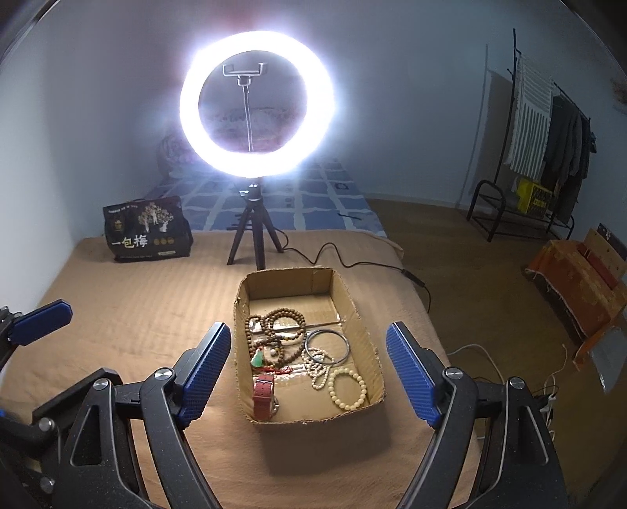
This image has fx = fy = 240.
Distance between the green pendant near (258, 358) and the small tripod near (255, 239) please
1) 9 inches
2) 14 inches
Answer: 1
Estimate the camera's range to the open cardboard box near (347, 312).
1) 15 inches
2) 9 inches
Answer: 1
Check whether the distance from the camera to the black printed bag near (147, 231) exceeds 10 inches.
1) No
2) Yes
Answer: 2
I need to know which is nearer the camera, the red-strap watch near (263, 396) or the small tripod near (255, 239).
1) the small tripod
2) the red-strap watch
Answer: 2
